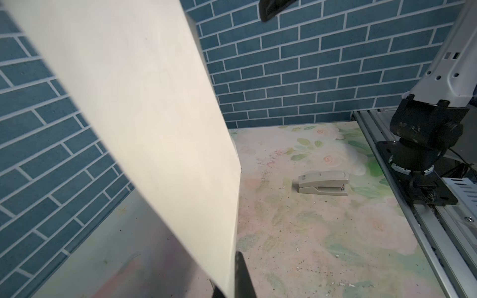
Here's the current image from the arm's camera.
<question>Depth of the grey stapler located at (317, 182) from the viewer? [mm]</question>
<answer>Maybe 380 millimetres.</answer>
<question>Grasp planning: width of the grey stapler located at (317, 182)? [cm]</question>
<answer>5.0 centimetres wide.</answer>
